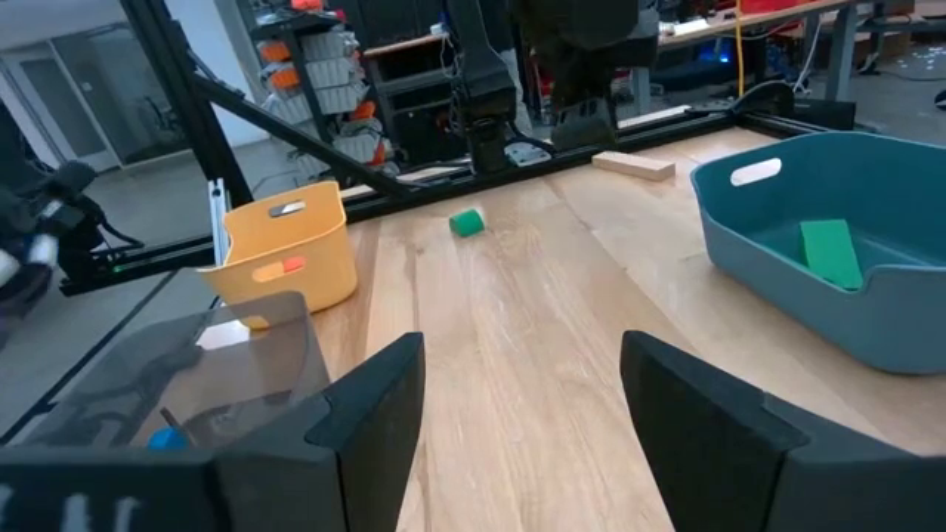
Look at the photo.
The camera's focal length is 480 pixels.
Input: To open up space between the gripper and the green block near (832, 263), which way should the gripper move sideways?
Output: Left.
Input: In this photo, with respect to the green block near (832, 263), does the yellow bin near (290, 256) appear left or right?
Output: Left.
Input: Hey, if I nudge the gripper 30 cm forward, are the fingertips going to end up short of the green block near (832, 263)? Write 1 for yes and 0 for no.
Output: 0
